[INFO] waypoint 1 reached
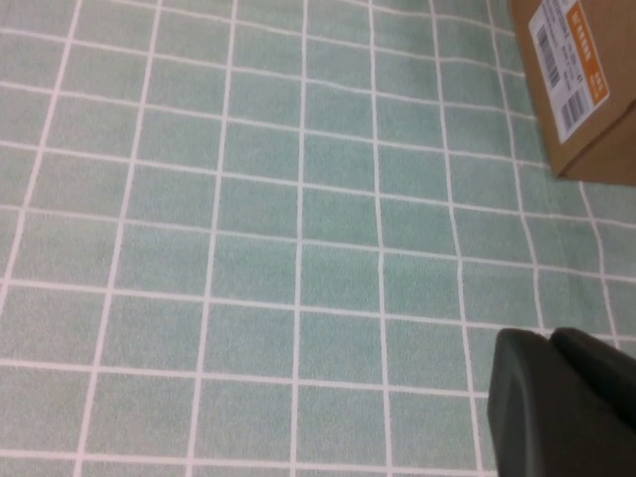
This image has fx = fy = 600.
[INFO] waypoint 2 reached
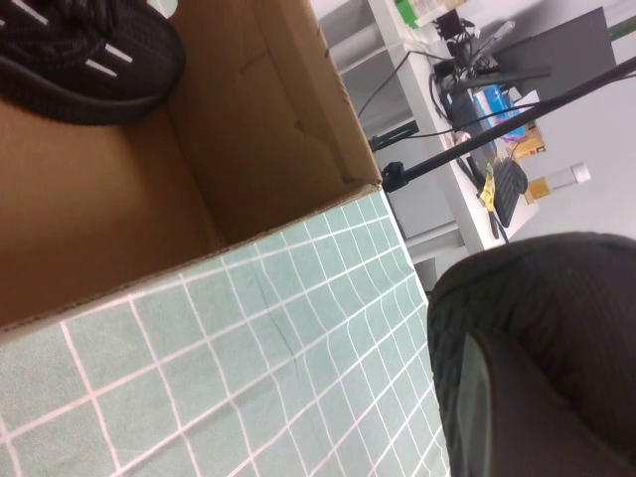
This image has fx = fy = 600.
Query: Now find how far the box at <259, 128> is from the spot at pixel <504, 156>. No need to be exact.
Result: 1.37 m.
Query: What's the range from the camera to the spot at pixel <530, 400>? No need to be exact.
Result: 0.09 m.
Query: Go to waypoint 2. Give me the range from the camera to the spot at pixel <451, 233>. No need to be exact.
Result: 1.21 m.
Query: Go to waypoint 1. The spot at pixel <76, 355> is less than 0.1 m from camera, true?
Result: No.
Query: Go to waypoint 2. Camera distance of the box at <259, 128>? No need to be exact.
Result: 0.38 m.
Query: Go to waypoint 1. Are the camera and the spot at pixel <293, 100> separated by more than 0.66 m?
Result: No.
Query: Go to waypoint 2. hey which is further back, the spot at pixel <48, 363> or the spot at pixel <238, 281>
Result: The spot at pixel <238, 281>.
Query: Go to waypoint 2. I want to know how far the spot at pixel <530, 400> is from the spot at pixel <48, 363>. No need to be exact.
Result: 0.24 m.
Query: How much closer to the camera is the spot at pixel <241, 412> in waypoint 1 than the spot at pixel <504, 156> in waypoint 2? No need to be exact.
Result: 1.33 m.
